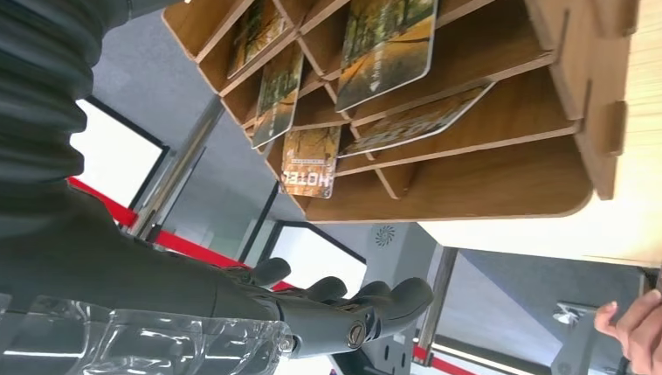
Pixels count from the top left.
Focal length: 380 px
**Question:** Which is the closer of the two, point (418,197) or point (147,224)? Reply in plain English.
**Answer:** Between point (418,197) and point (147,224), the one that comes first in depth is point (418,197).

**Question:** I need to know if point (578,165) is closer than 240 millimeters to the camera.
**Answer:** yes

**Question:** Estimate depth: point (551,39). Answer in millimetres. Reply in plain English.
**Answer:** Point (551,39) is at a depth of 112 millimeters.

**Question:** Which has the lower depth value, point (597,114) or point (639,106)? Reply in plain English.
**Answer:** Looking at point (597,114) and point (639,106), what sits nearer the lens is point (597,114).

